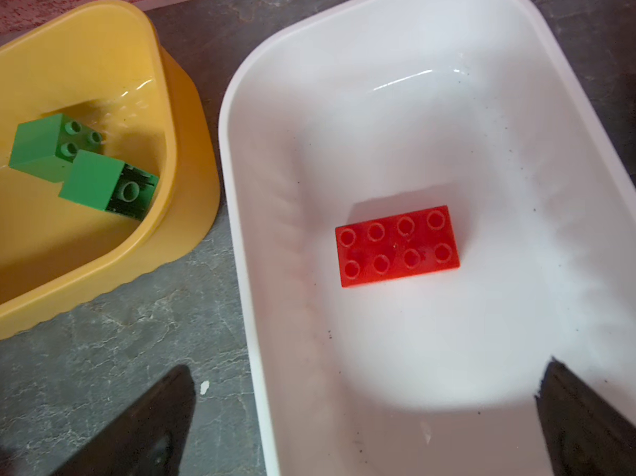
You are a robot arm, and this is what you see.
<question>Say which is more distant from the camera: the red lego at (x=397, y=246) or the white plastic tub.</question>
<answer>The white plastic tub is further away.</answer>
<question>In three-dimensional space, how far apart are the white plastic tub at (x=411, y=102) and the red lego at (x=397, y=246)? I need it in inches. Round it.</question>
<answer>I'd say 4 inches.</answer>
